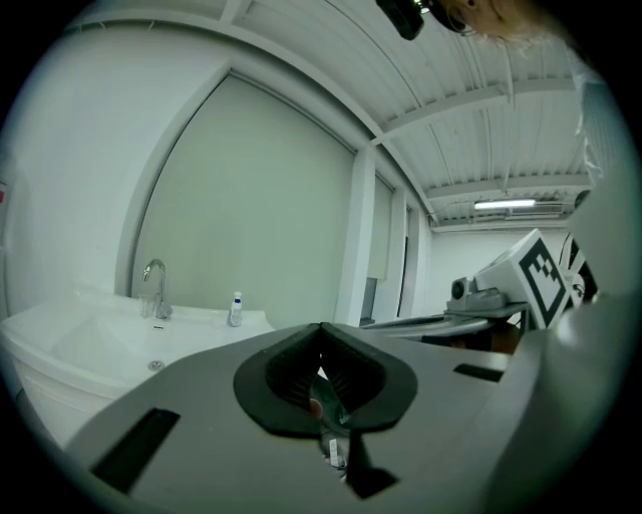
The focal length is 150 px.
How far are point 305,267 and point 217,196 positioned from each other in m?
0.780

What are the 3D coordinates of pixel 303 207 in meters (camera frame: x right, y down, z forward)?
(-0.108, -0.370, 1.143)

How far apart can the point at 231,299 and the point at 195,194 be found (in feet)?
2.157

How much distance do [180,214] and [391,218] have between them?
2397 mm

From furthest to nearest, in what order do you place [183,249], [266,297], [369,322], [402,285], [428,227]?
[428,227]
[402,285]
[369,322]
[266,297]
[183,249]

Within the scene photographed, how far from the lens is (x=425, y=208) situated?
9.344 feet

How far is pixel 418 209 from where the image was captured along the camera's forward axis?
253.4 centimetres

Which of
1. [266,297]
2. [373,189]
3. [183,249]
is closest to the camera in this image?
[183,249]

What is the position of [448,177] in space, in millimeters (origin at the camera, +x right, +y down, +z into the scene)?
(2195, -1293, 1875)

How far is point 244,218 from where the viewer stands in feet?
2.865

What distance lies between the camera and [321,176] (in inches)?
49.44

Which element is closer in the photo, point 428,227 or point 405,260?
point 405,260

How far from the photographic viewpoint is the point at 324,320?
129.2 cm

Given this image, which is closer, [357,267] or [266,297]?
[266,297]

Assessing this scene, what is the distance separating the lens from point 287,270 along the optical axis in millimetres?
1066

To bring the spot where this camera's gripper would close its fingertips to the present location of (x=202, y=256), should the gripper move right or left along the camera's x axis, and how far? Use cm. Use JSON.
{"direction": "left", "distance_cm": 65.4}

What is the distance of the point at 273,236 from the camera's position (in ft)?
3.273

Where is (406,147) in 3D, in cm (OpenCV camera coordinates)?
(121.5, -146.3, 161.4)

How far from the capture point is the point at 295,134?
1074mm

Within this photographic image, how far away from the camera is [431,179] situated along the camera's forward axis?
2.076m

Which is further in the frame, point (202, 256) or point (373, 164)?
point (373, 164)

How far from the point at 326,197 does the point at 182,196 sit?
107.3 centimetres

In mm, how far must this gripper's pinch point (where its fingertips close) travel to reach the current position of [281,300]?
1001

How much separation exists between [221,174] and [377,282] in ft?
7.121

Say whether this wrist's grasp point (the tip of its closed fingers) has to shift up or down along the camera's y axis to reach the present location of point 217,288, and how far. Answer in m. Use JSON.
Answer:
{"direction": "down", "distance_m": 0.146}

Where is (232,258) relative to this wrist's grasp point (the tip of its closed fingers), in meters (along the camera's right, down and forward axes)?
(-0.517, -0.030, 0.724)

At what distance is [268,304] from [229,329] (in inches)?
15.51
